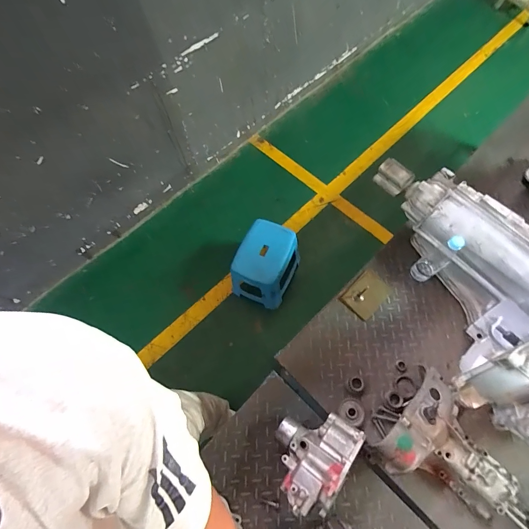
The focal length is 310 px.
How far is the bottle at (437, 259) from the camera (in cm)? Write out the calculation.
Edge pixels: (412, 277), (465, 240)
Actual span ≈ 19.1 cm
Span in pixels = √((465 - 412)² + (277 - 240)²) = 65 px
Depth = focal length · actual span / span in pixels = 310 · 19.1 / 65 = 91.1 cm
